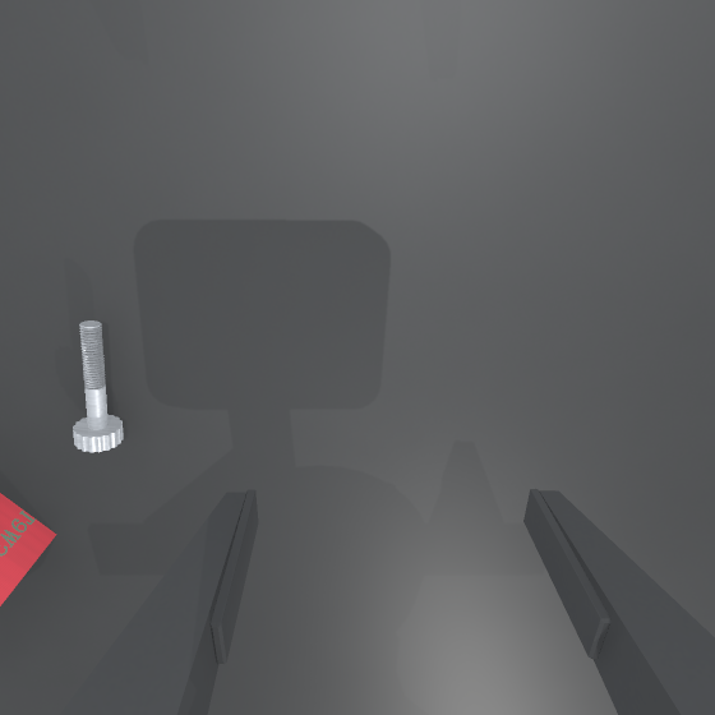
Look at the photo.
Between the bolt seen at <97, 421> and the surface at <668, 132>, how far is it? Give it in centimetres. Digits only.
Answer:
15.7
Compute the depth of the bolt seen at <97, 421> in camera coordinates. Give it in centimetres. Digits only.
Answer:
12.6
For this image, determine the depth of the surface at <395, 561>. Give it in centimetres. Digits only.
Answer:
15.7
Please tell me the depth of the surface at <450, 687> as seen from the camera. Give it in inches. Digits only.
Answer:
7.2
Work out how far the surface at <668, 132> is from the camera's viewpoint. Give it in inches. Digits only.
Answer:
4.2
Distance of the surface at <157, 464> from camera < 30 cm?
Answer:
Yes.
